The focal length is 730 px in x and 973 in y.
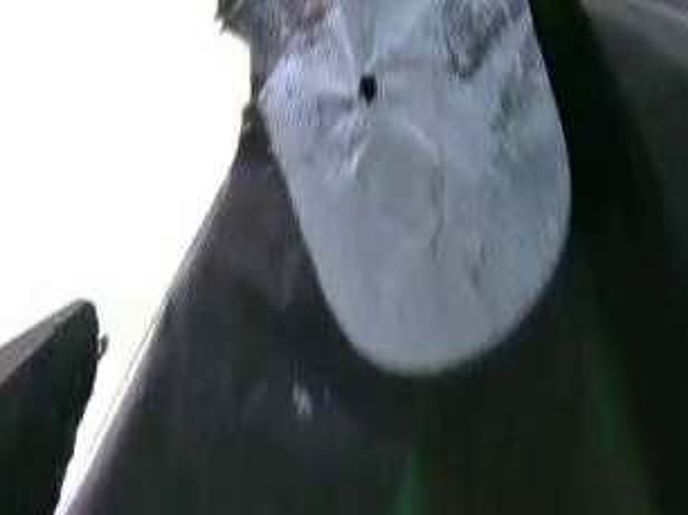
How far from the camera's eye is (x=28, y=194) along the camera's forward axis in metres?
0.265

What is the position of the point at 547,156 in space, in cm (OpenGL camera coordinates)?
(4.1, 1.5, -15.0)

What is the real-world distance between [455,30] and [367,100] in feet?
0.068

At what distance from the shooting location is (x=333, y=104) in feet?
0.516

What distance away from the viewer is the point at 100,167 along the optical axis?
24.4 cm

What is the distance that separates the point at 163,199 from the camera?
232 mm

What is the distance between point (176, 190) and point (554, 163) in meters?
0.123

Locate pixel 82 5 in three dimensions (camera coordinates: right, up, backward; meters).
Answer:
(-0.083, 0.060, -0.235)

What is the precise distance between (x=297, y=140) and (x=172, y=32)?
7.5 cm

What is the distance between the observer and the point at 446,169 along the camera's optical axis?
0.496 ft

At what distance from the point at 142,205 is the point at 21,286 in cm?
7.3

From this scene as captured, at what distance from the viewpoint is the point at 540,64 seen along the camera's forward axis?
14.8cm

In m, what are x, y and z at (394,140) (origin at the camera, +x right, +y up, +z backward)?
(0.010, 0.018, -0.153)

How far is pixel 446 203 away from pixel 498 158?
0.49 inches

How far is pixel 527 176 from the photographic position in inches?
5.92

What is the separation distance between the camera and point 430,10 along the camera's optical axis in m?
0.148

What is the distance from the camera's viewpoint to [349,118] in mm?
156

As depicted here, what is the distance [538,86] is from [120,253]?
15.3 centimetres
